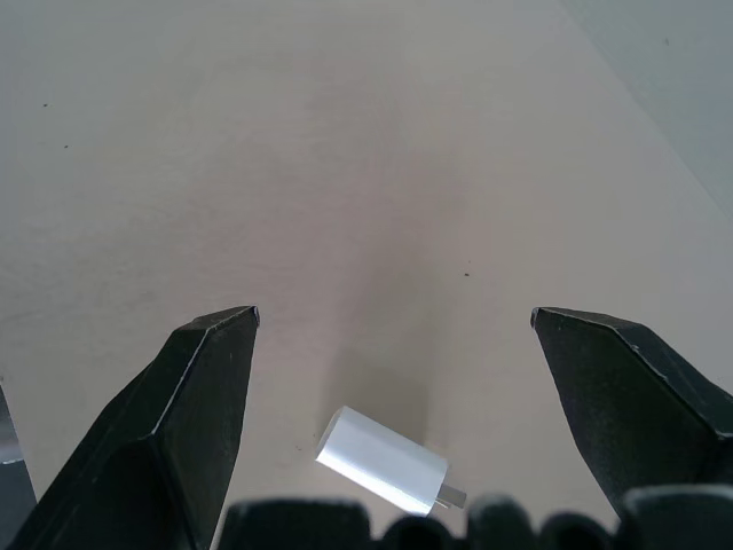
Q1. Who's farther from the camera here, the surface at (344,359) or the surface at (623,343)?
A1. The surface at (344,359)

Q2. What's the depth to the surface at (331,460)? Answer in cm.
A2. 16.7 centimetres

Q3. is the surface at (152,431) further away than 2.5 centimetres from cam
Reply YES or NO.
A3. YES

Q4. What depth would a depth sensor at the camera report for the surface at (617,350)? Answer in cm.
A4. 7.3 centimetres

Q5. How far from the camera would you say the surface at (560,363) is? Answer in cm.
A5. 9.2 centimetres

